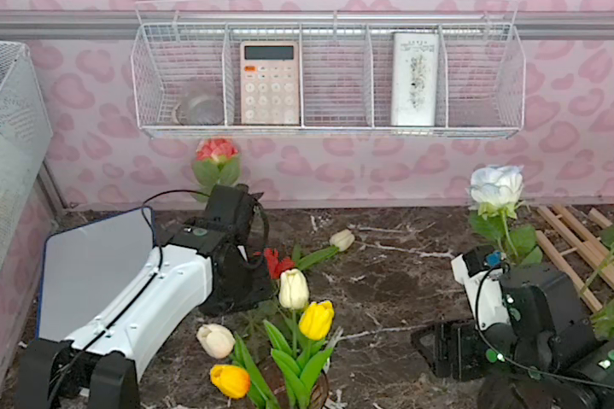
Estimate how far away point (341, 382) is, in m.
0.99
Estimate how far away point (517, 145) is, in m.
1.18
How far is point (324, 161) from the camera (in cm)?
119.7
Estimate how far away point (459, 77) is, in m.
1.03
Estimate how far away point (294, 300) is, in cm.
73.7
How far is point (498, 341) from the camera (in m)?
0.69
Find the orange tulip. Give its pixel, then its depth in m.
(233, 382), 0.648 m
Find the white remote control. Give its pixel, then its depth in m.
(416, 55), 0.934 m
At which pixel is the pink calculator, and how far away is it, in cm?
(270, 88), 95.7 cm
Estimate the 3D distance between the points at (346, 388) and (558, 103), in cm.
61.2
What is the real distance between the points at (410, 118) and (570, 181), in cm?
44.1
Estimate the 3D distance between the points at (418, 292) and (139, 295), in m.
0.61
